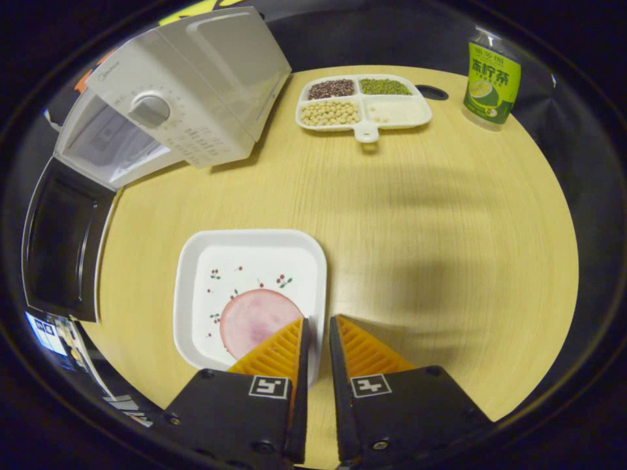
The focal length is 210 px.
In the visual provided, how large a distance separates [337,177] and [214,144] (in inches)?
5.02

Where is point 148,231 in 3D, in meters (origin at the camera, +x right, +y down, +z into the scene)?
(-0.244, -0.008, 0.238)

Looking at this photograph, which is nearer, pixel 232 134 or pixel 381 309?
pixel 381 309

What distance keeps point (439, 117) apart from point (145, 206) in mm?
453

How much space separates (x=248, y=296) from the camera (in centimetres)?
15.1

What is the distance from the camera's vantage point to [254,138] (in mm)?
201

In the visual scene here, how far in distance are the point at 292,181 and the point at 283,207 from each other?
0.101 feet

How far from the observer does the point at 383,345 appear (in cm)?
9.2

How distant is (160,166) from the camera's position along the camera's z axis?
0.248 m

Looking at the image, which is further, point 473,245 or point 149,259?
point 149,259

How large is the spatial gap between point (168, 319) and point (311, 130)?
11.72 inches

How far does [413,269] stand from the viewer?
0.138 metres

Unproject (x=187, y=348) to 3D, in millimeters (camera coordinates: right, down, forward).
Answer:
(-120, 121, 142)

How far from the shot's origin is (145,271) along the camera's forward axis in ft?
0.703

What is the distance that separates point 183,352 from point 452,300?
0.235m

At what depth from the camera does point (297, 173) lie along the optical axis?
0.193 m

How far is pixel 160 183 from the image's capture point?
0.270 meters

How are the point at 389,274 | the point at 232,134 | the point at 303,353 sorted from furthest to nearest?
the point at 232,134
the point at 389,274
the point at 303,353

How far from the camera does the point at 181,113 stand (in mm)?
122

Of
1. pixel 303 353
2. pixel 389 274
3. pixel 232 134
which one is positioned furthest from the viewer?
pixel 232 134

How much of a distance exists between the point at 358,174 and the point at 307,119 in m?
0.103

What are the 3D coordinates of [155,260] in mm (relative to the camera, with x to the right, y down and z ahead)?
(-206, 37, 213)

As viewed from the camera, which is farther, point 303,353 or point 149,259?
point 149,259
